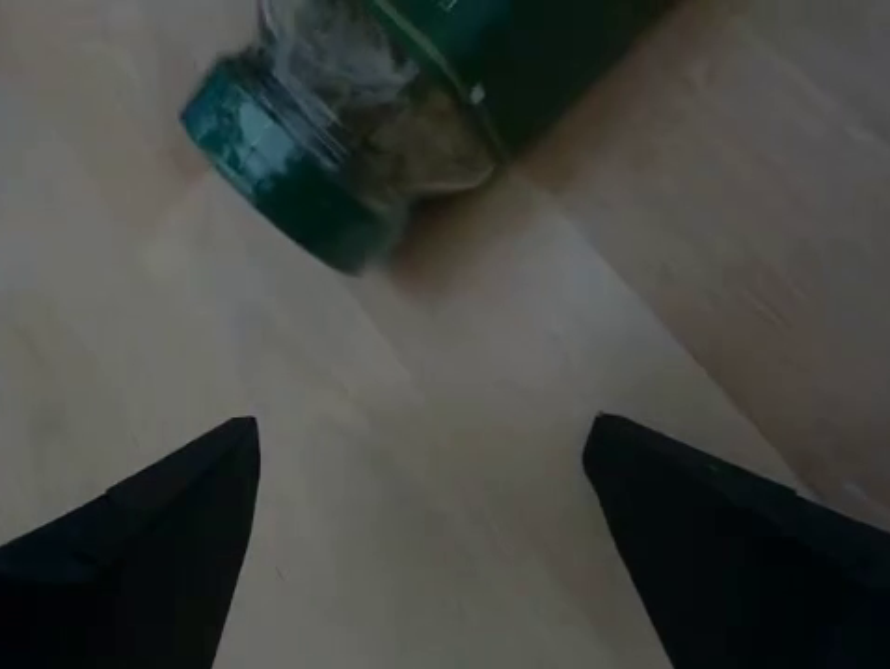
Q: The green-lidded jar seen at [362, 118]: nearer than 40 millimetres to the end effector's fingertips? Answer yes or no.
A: no
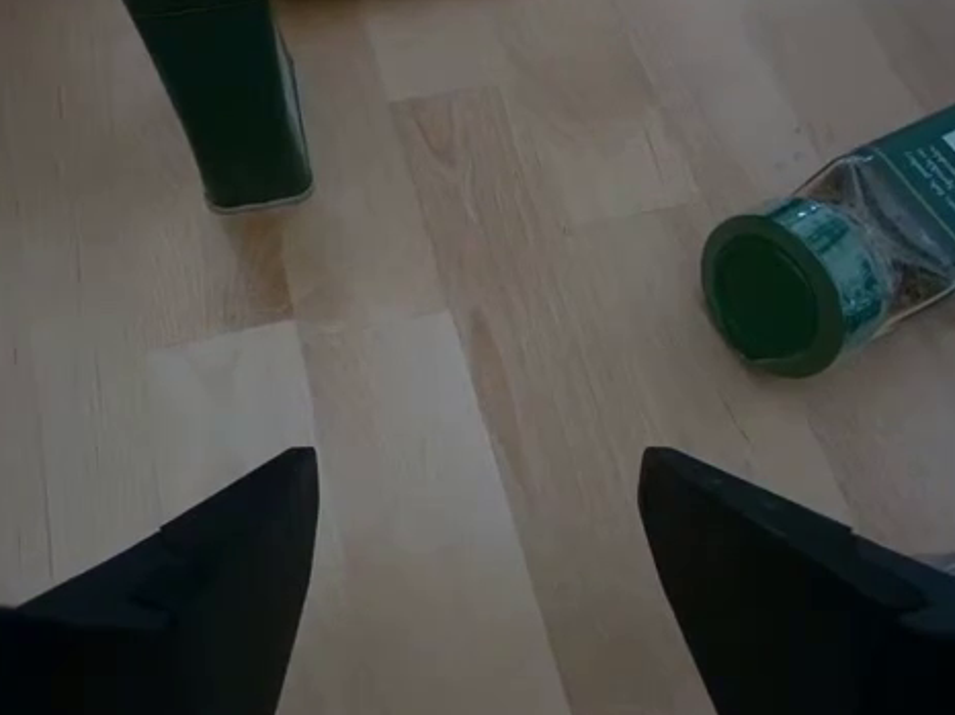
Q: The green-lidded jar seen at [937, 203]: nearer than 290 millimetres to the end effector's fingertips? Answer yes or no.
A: yes
